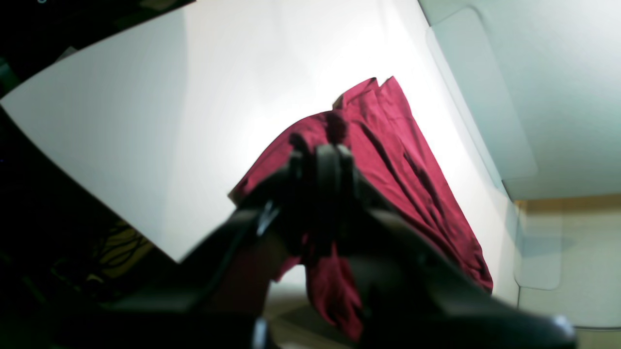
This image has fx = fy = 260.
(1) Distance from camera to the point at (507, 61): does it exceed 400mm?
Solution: Yes
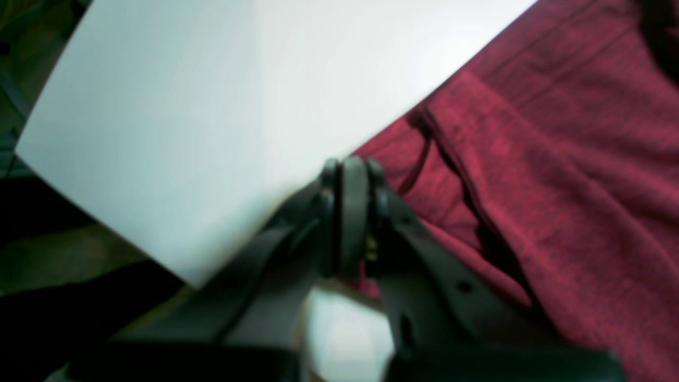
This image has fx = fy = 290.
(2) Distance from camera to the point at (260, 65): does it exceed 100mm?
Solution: Yes
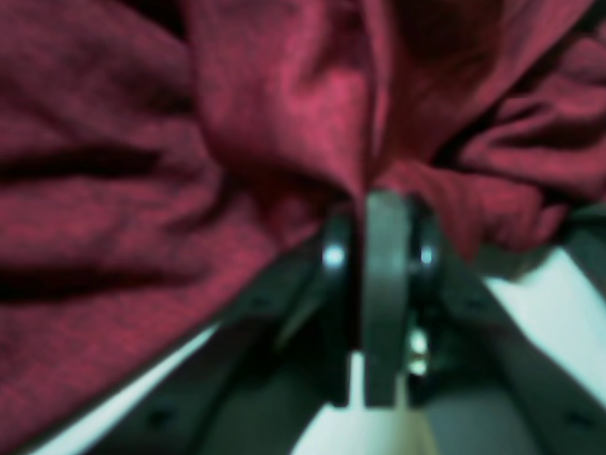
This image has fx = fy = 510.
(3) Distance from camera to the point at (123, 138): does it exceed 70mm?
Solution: Yes
